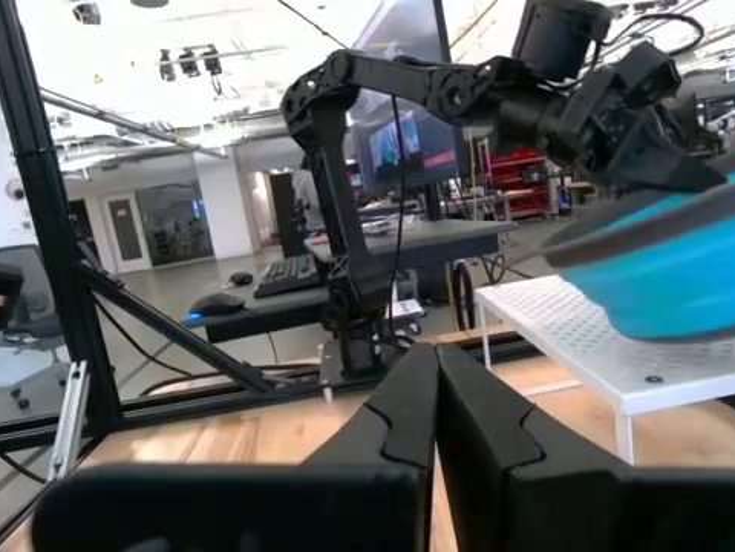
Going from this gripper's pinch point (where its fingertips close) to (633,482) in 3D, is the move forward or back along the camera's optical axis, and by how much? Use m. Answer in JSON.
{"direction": "back", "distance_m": 0.074}

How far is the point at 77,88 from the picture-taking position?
4336 millimetres

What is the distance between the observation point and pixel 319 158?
0.674 m

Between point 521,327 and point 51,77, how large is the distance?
16.495 ft

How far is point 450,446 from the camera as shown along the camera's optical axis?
8.6cm

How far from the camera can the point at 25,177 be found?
0.629m

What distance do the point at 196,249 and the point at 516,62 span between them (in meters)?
4.501

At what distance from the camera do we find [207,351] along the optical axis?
693 mm

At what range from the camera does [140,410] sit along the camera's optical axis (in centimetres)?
71.8

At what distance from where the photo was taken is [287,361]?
34.77 inches

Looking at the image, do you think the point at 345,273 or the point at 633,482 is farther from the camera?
the point at 345,273

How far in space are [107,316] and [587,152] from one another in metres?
0.634

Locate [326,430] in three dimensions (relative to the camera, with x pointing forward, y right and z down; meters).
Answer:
(0.593, -0.047, 0.182)

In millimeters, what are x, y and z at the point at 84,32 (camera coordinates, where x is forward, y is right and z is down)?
(4232, -2346, -2020)

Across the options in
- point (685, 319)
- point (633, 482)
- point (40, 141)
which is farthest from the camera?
point (40, 141)

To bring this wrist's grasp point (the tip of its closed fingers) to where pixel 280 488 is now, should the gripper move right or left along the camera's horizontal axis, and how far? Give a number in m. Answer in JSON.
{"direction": "left", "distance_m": 0.021}

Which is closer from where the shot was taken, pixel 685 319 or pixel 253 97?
pixel 685 319

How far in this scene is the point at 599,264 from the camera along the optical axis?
281 millimetres

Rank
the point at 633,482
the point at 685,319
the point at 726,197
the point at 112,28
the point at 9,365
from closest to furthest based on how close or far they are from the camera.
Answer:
the point at 633,482, the point at 726,197, the point at 685,319, the point at 9,365, the point at 112,28

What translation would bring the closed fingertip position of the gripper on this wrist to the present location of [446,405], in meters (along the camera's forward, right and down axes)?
(-0.023, -0.001, 0.003)

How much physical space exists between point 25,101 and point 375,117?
81.4 centimetres

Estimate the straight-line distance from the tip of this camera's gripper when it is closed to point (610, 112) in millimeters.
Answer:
337

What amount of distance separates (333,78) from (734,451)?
574mm

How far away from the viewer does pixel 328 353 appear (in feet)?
2.574

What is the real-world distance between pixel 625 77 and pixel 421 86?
0.721ft

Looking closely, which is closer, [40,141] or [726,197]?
[726,197]

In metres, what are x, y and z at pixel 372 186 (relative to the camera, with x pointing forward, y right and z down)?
(1.388, 0.017, -0.248)
